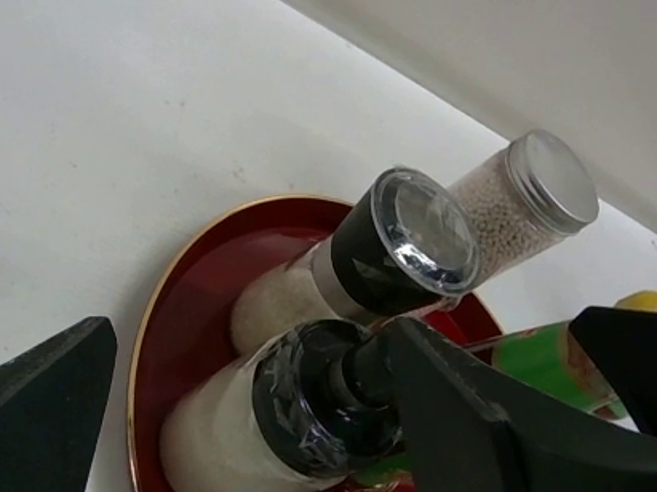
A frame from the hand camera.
Question: So how far away from us is the spot at pixel x=248, y=128 in this picture (centimeters)? Leave out the unit.
Answer: 43.9

Question: what is distance of the spot at pixel x=326, y=103 to the camera
(Unit: centimeters) Leave out the unit.
Answer: 51.1

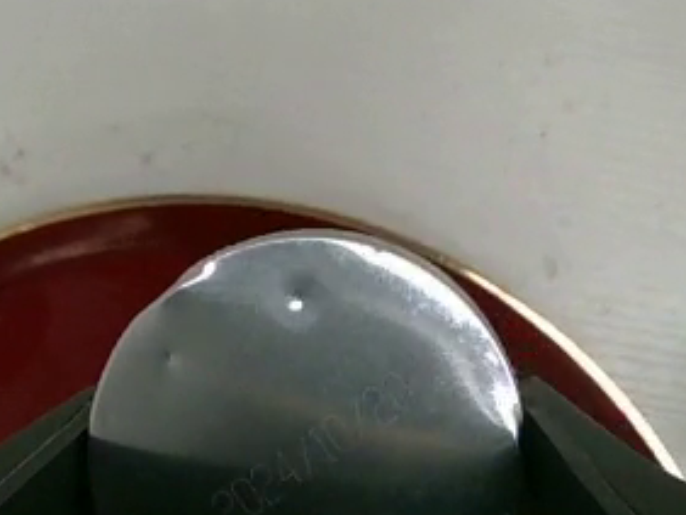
Question: So how far away from us is the spot at pixel x=30, y=195 in this picture (centimeters)? Leave out the unit.
Answer: 29.7

Question: what is distance of the spot at pixel x=246, y=445 to the camera
(Unit: centimeters) Leave out the unit.
Answer: 12.0

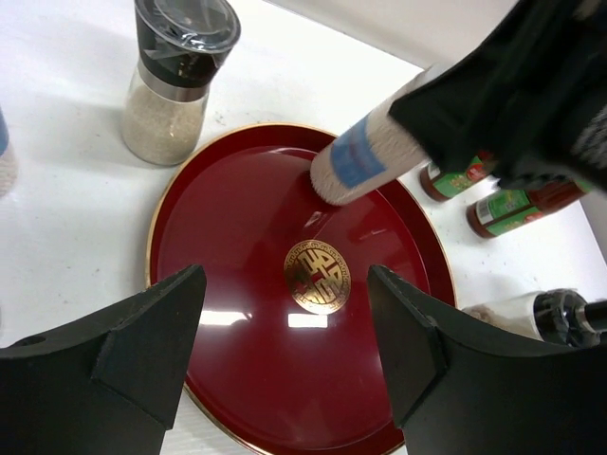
Question: So how far away from us is the spot at pixel x=114, y=292 in this picture (centimeters)? Leave out the unit.
Answer: 26.1

Question: what is distance of the spot at pixel x=383, y=122 to the camera
(Unit: centimeters) Leave out the unit.
Answer: 27.7

